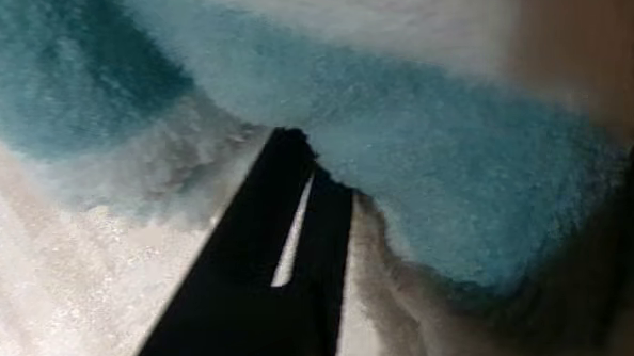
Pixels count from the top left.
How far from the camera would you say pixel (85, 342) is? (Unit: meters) Roughly 0.209 m.
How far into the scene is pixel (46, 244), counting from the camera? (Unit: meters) Roughly 0.209 m.
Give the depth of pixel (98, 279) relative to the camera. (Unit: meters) Roughly 0.207 m.
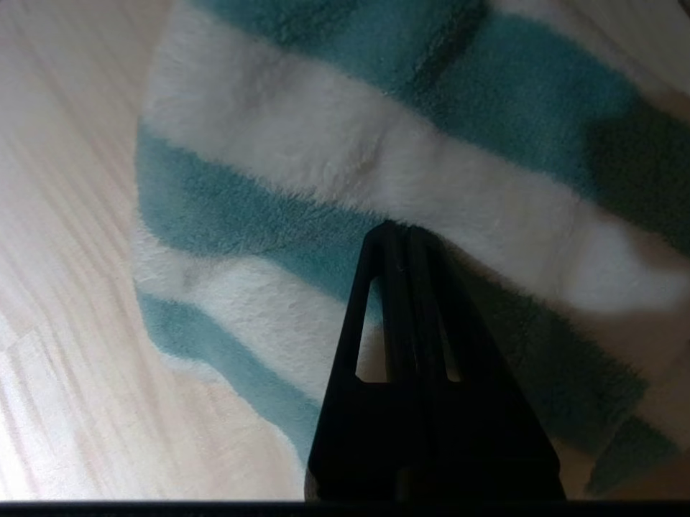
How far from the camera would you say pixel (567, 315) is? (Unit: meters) Roughly 0.117 m.
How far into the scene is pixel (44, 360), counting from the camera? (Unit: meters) Roughly 0.244 m.
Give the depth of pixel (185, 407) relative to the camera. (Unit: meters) Roughly 0.220 m.
